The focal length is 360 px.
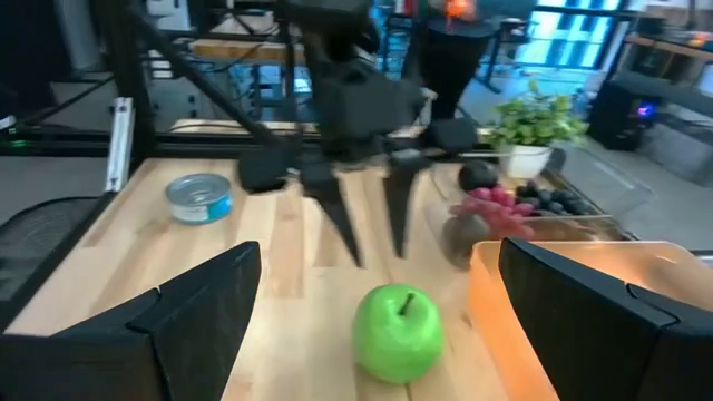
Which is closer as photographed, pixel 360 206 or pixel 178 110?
pixel 360 206

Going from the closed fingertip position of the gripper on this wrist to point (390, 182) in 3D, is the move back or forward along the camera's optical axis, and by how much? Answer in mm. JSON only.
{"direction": "forward", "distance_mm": 181}

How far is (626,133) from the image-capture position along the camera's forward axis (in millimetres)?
3038

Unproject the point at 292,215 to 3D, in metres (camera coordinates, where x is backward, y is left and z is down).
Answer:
(-0.522, 0.090, 0.026)

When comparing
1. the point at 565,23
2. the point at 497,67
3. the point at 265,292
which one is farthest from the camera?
the point at 497,67

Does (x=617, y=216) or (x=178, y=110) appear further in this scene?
(x=178, y=110)

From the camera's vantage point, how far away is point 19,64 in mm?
2635

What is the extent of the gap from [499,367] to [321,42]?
0.32 m

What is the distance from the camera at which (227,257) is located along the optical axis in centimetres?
9.0

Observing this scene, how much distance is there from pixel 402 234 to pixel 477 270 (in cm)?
13.0

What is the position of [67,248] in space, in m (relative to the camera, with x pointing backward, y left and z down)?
(-0.425, 0.341, 0.061)

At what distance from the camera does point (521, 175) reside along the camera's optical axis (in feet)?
2.18

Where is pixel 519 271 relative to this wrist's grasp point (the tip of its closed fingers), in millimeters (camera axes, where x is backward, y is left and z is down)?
(12, -34, 1)

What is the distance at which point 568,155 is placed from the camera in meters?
0.63

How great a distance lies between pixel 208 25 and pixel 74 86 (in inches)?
96.41

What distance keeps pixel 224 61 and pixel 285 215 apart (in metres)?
1.31

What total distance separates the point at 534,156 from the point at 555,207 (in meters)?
0.19

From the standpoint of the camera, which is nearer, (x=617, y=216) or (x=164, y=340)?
(x=164, y=340)

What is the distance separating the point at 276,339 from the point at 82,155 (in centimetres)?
52.4

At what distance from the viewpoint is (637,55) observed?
3.30 m

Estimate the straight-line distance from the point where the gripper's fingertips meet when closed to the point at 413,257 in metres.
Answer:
0.36

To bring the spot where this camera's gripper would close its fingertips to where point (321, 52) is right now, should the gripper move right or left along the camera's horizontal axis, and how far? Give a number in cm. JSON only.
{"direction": "left", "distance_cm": 3.6}

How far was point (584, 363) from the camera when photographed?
0.07 metres

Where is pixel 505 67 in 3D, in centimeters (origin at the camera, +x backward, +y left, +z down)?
(-469.9, -196.1, -169.9)

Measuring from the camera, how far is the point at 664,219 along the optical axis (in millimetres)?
2193

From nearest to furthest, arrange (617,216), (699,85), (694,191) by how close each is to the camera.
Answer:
(617,216)
(694,191)
(699,85)

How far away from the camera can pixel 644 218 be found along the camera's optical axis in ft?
7.19
